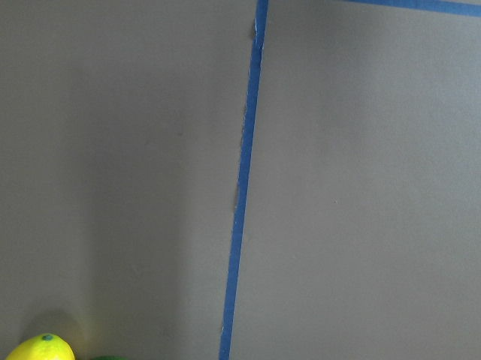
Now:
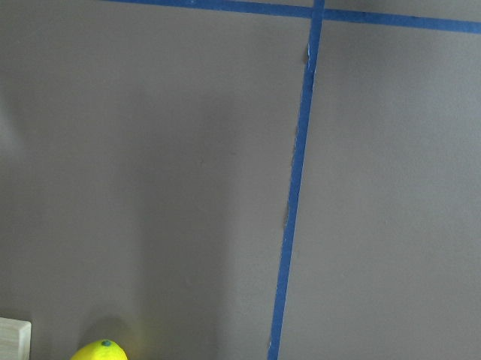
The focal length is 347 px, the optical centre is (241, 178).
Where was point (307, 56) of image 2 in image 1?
[254, 31]
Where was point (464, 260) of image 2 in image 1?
[412, 238]
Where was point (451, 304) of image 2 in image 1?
[400, 282]
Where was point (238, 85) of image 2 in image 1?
[183, 62]
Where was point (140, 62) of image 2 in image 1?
[76, 36]
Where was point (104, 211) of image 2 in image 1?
[42, 198]
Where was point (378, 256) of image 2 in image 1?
[329, 236]
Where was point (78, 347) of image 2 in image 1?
[20, 343]
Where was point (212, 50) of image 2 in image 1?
[154, 24]
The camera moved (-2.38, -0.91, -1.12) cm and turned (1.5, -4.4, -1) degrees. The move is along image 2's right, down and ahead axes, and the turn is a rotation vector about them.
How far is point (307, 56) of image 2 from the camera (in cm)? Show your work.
Match in image 1: (254, 31)
Lens distortion: small
Corrected for the turn = (254, 31) rotated by (-1.5, 4.4, 1) degrees = (283, 41)
Shift in x = 283 - 307 = -24 px
Pixels from centre = 283 - 241 = 42 px
Depth = (focal length * move right - pixels from centre * move ahead) / shift = (347 * (-2.38) - 42 * (-1.12)) / (-24) = (-825.86 - (-47.04)) / (-24) = -778.82 / (-24) = 32.5 cm
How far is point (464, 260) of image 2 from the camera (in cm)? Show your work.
Match in image 1: (412, 238)
Lens distortion: small
Corrected for the turn = (412, 238) rotated by (-1.5, 4.4, 1) degrees = (446, 254)
Shift in x = 446 - 464 = -18 px
Pixels from centre = 446 - 241 = 205 px
Depth = (focal length * move right - pixels from centre * move ahead) / shift = (347 * (-2.38) - 205 * (-1.12)) / (-18) = (-825.86 - (-229.6)) / (-18) = -596.26 / (-18) = 33.1 cm
